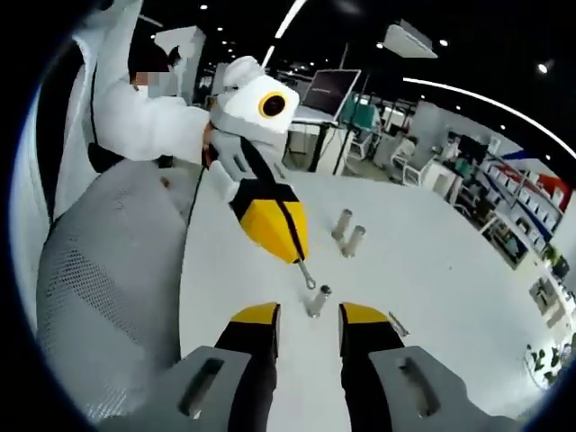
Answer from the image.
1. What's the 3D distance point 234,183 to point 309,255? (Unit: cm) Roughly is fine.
About 23cm.
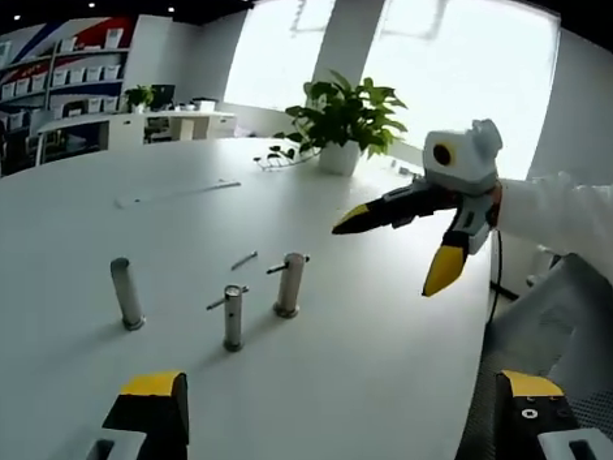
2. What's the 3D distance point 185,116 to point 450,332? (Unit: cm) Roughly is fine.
About 377cm.
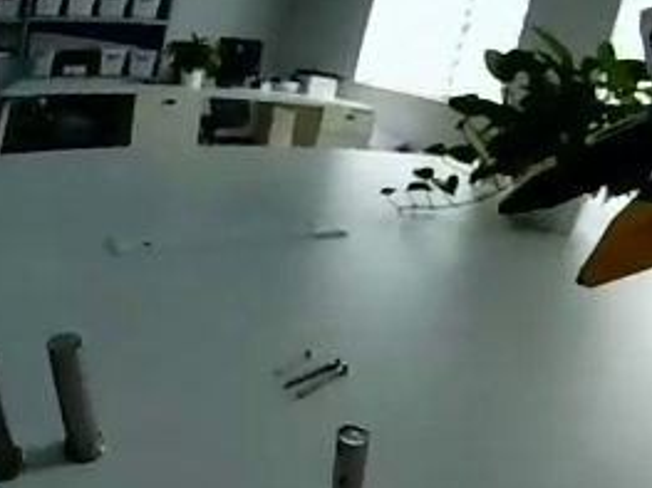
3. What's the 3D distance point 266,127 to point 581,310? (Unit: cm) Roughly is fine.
About 365cm.
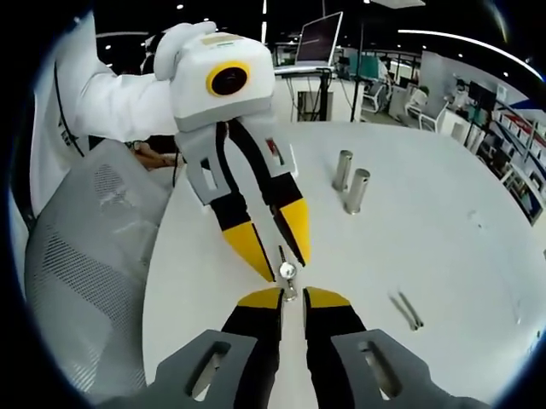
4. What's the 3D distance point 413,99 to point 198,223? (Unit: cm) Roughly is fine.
About 345cm.
